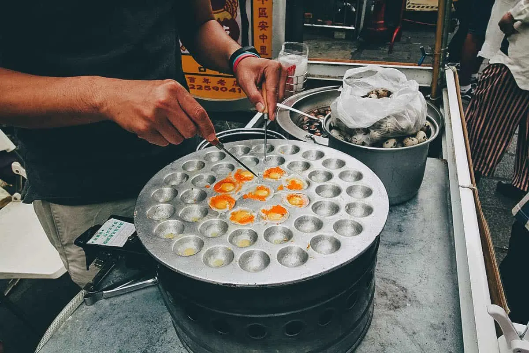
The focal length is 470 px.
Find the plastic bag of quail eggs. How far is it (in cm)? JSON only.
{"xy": [380, 105], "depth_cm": 90.8}
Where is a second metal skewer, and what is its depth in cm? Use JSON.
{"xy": [265, 116], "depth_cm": 80.1}
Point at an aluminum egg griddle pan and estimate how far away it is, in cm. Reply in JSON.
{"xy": [270, 243], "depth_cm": 61.6}
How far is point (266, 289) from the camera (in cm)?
54.7
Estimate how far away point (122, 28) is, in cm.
76.7
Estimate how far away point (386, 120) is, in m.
0.893
